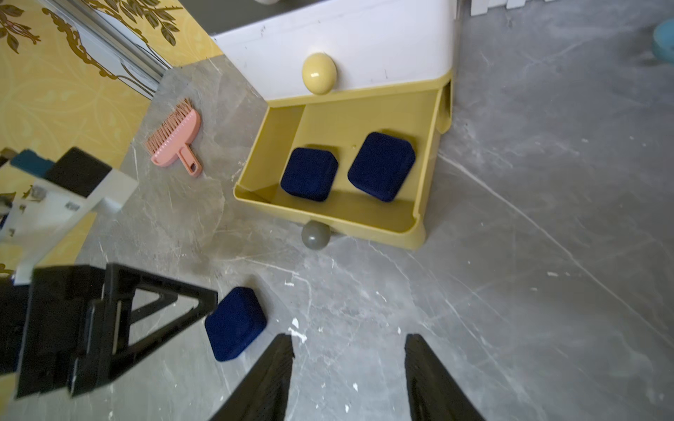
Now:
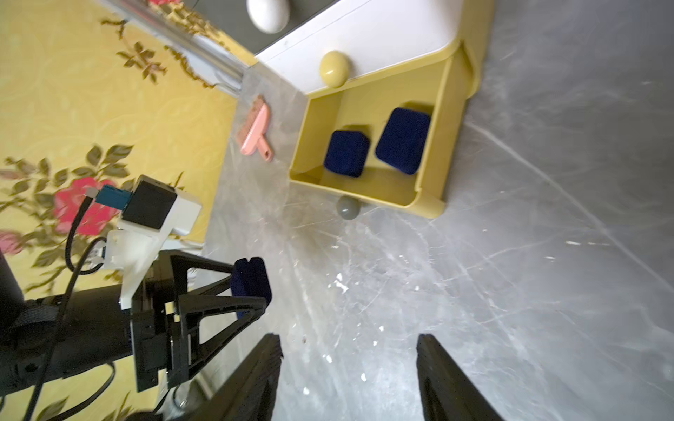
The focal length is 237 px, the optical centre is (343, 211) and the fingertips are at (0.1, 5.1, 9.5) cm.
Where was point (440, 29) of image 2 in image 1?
[440, 57]
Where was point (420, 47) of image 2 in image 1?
[417, 70]
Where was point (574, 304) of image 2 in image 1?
[563, 336]
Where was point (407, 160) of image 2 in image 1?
[387, 186]
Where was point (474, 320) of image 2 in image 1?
[467, 363]
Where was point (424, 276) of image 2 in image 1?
[406, 316]
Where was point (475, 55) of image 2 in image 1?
[454, 94]
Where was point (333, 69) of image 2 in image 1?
[319, 73]
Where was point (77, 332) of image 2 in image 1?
out of view
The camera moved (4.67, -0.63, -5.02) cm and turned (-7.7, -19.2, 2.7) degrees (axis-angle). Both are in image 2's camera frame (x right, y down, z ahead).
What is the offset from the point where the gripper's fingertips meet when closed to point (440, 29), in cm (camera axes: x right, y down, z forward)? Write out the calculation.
Same point in image 1: (440, 57)
Lens distortion: small
With the camera's turn undone = (440, 57) rotated by (7.7, 19.2, -2.7) degrees = (562, -50)
Shift in x = 562 − 440 = 122 px
Pixels from centre = 562 − 343 = 219 px
Depth = (focal length × move right − pixels from centre × move ahead) ÷ shift = (237 × 4.67 − 219 × (-5.02)) ÷ 122 = (1106.79 − (-1099.38)) ÷ 122 = 2206.17 ÷ 122 = 18.1 cm
Right of the camera ≈ 7.3 cm
Down from the camera ≈ -13.0 cm
Offset = (right, down, depth) − fingertips = (7.3, -13.0, 18.1) − (0.1, 5.1, 9.5) = (7.2, -18.1, 8.6) cm
If I closed now, would that point be between the fingertips? no
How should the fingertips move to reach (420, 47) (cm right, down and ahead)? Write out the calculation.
Same point in image 1: (417, 70)
Lens distortion: small
With the camera's turn undone = (417, 70) rotated by (7.7, 19.2, -2.7) degrees = (524, -19)
Shift in x = 524 − 420 = 104 px
Pixels from centre = 524 − 343 = 181 px
Depth = (focal length × move right − pixels from centre × move ahead) ÷ shift = (237 × 4.67 − 181 × (-5.02)) ÷ 104 = (1106.79 − (-908.62)) ÷ 104 = 2015.41 ÷ 104 = 19.4 cm
Right of the camera ≈ 6.3 cm
Down from the camera ≈ -12.6 cm
Offset = (right, down, depth) − fingertips = (6.3, -12.6, 19.4) − (0.1, 5.1, 9.5) = (6.2, -17.7, 9.9) cm
If I closed now, would that point be between the fingertips? no
